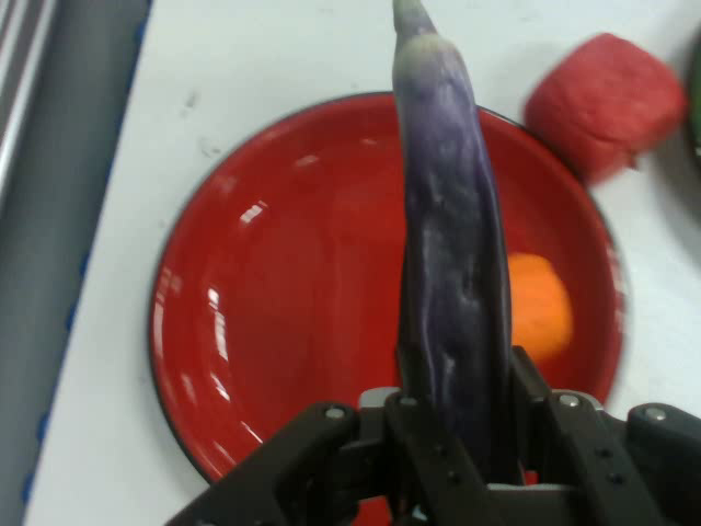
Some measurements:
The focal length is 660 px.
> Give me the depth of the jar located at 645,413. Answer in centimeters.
No jar in this image.
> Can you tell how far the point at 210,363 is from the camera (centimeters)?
35
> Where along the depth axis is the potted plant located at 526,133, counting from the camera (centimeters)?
No potted plant in view.
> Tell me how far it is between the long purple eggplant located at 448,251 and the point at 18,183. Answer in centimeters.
41
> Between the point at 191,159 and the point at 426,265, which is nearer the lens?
point at 426,265
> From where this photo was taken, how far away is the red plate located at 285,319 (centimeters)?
35
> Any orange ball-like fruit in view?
Yes.
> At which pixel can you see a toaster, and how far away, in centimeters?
No toaster visible.
